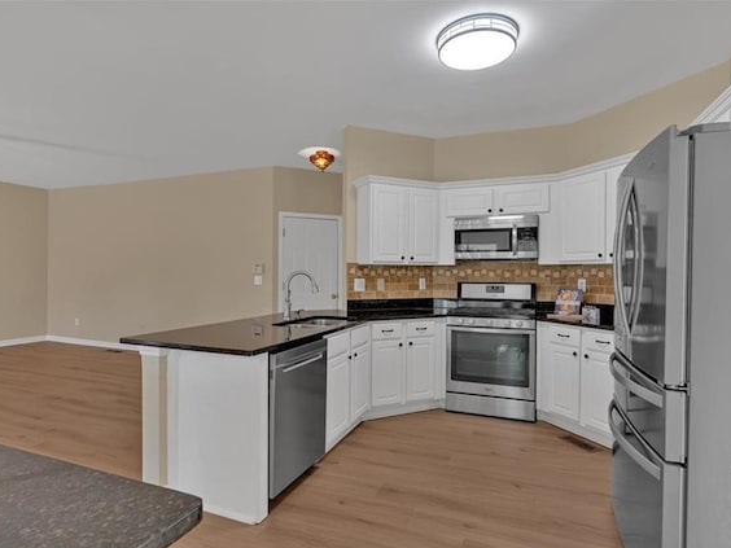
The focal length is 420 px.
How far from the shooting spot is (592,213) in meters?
3.52

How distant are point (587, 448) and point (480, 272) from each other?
1.86m

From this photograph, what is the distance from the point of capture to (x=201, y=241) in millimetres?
6173

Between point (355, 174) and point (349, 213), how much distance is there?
1.28ft

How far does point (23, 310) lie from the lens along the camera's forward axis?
7007 millimetres

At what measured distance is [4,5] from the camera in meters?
2.37

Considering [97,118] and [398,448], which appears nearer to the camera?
[398,448]

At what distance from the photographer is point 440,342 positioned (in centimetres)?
395

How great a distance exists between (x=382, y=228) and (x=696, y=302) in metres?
2.75

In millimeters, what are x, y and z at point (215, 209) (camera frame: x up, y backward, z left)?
(933, -6091, 2156)

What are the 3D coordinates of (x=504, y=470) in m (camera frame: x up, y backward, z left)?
(-1.29, -2.77, -0.91)

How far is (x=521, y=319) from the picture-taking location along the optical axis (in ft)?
12.1

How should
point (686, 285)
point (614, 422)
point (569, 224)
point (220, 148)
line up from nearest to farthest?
point (686, 285) → point (614, 422) → point (569, 224) → point (220, 148)

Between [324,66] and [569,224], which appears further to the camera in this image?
[569,224]

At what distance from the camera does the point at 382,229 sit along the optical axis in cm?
399

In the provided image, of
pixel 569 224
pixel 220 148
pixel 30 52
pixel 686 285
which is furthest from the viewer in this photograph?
pixel 220 148

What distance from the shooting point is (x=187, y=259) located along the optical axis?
6.25 metres

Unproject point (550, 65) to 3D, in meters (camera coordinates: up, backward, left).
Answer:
(1.47, -2.98, -1.30)

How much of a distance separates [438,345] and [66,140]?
182 inches

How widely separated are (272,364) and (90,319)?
245 inches

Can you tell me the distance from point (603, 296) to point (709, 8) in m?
2.17

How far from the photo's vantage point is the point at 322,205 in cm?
604

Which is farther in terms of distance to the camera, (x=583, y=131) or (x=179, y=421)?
(x=583, y=131)
